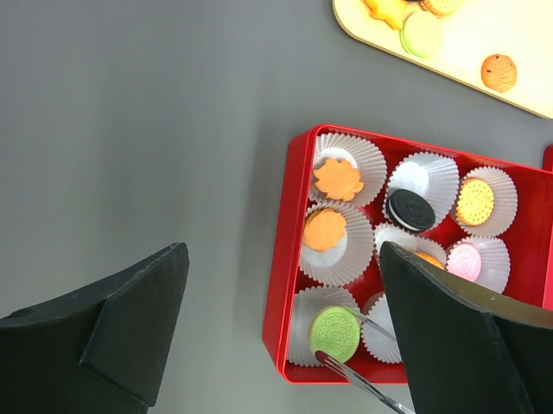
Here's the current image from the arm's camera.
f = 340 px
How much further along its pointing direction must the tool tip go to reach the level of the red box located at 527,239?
109mm
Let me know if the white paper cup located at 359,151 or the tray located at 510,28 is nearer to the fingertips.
the white paper cup
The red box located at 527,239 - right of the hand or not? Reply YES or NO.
YES
